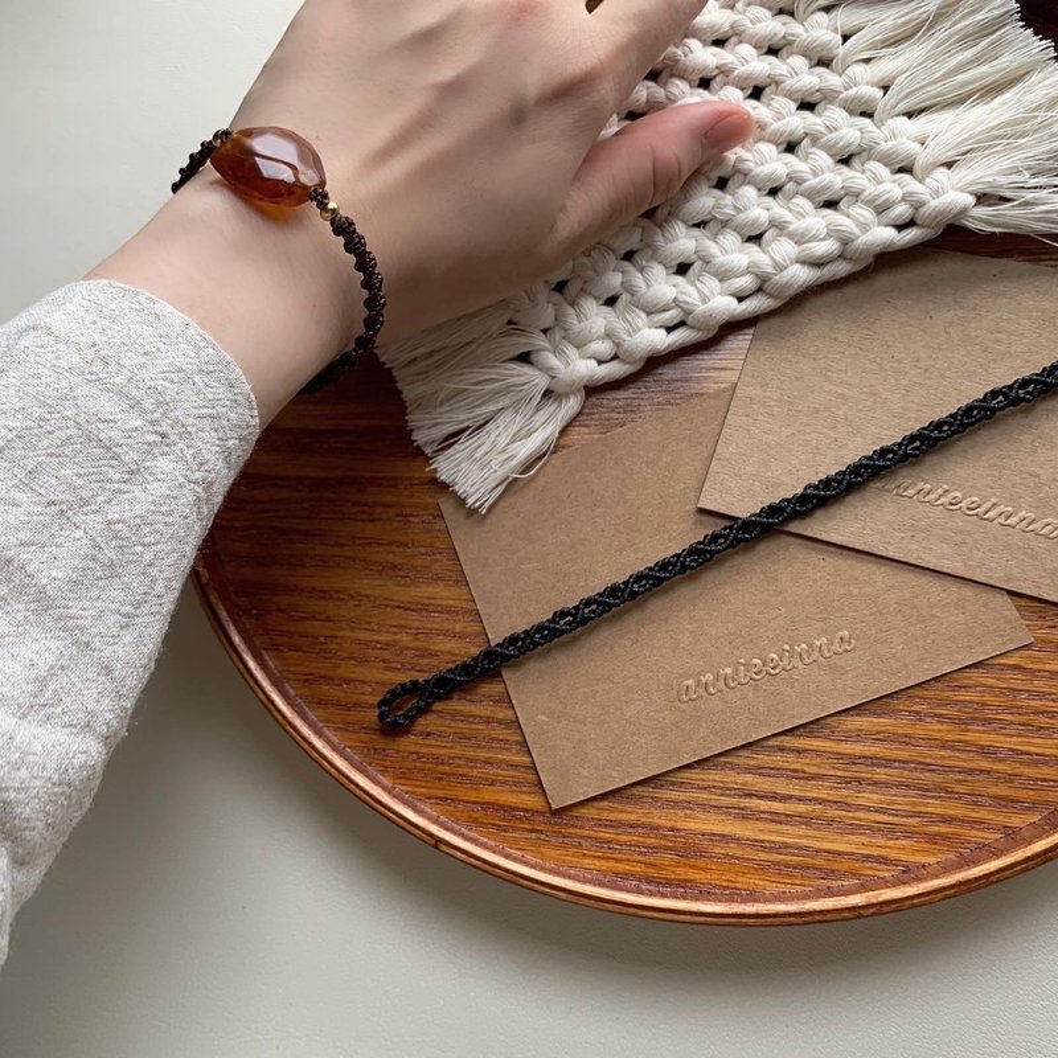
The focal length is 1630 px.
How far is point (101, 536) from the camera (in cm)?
25.7
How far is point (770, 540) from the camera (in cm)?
29.0
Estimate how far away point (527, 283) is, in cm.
29.5
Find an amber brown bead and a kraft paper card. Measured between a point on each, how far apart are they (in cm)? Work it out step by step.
Amber brown bead: pixel (270, 165), depth ≈ 27.1 cm
Kraft paper card: pixel (700, 620), depth ≈ 29.0 cm
Difference in the image plane ≈ 10.6 cm
Depth difference = 29.0 - 27.1 = 1.9 cm
Total distance = √(difference in the image plane² + depth difference²) = √(10.6² + 1.9²) = 10.8 cm
